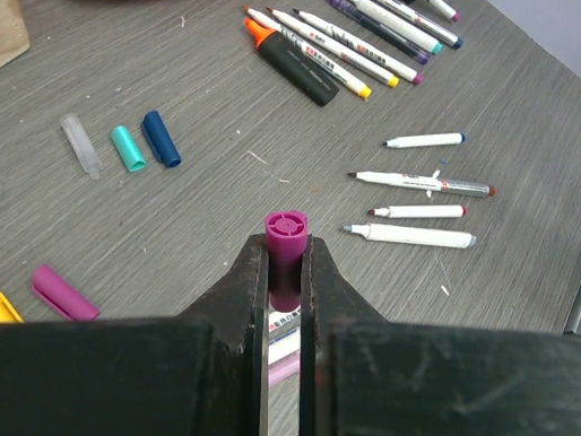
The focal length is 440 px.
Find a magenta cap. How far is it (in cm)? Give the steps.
Location: (51, 286)
Edge pixels: (53, 308), (72, 286)
Span in pixels = sqrt((72 - 53)^2 + (308 - 286)^2) = 29 px
Real span: about 1.5 cm
Distance from the camera = focal length * real span / span in pixels = 440 * 1.5 / 29 = 22.8 cm
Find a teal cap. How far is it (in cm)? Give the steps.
Location: (131, 155)
Edge pixels: (116, 127), (139, 170)
Span in pixels = sqrt((139 - 116)^2 + (170 - 127)^2) = 49 px
Real span: about 3.2 cm
Distance from the camera = focal length * real span / span in pixels = 440 * 3.2 / 49 = 28.7 cm
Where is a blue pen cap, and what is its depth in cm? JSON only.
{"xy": [164, 149], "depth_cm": 29.8}
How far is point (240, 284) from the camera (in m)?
0.10
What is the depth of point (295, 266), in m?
0.13
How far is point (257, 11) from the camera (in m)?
0.39
